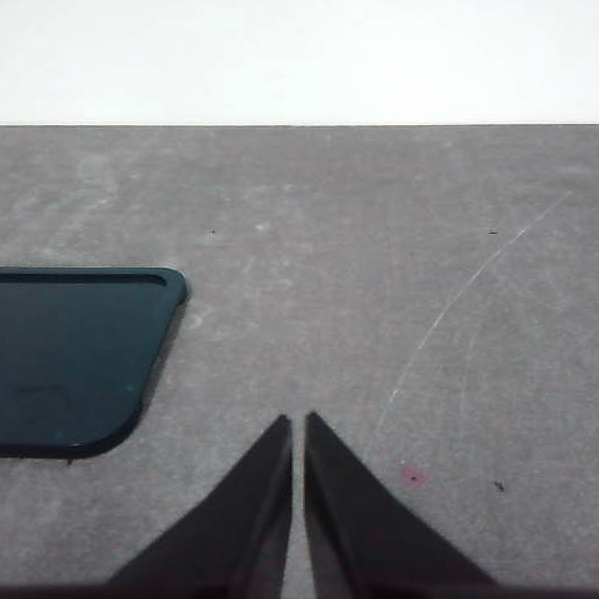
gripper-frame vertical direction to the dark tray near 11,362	down
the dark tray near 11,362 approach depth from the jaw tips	18.0 cm
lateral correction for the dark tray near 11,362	left
